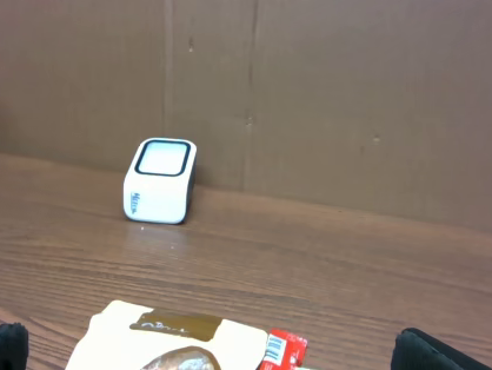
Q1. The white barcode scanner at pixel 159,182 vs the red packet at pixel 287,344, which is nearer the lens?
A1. The red packet

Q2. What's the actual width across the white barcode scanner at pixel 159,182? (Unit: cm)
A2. 9.1 cm

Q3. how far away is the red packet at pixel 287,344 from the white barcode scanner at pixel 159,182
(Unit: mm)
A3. 277 mm

